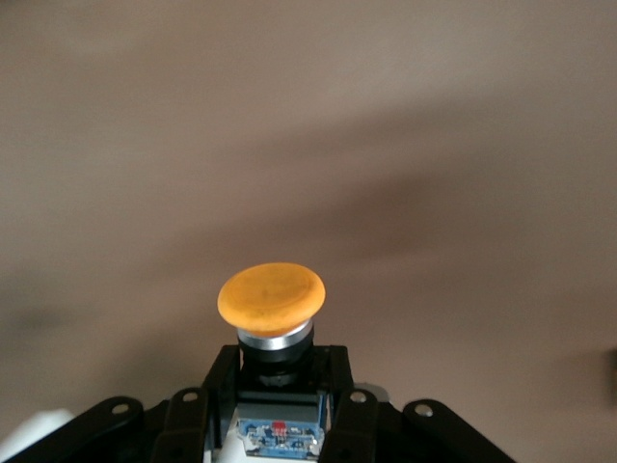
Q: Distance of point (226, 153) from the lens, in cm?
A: Around 37.5 centimeters.
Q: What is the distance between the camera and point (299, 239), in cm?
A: Roughly 39.0 centimeters.
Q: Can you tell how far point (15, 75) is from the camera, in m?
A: I'd say 0.381 meters.
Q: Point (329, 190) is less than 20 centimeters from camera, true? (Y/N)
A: N
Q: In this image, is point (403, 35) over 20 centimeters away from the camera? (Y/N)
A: Y
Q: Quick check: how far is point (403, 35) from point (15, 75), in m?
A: Straight line: 0.389 meters.
